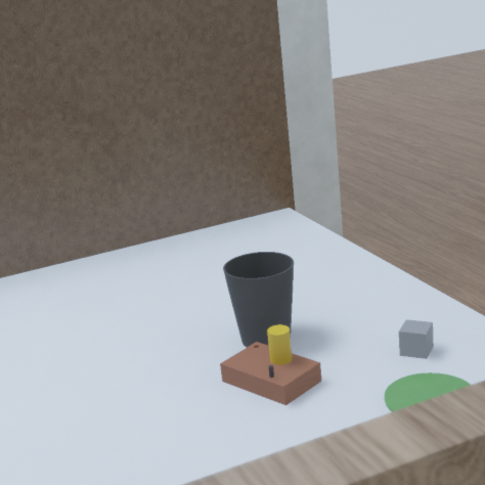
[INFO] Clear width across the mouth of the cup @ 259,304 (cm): 8.6 cm
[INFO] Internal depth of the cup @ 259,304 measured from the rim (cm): 10.0 cm
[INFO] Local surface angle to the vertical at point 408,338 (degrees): 1°
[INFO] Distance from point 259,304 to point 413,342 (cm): 19.3 cm
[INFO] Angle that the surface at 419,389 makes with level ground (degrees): 0°
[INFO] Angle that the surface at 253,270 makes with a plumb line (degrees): 7°
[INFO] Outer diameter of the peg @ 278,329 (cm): 2.6 cm
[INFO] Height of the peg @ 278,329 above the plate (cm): 4.0 cm
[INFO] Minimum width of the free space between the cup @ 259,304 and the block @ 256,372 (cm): 1.9 cm
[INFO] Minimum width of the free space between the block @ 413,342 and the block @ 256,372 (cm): 10.8 cm
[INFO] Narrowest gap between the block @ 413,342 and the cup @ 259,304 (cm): 14.2 cm
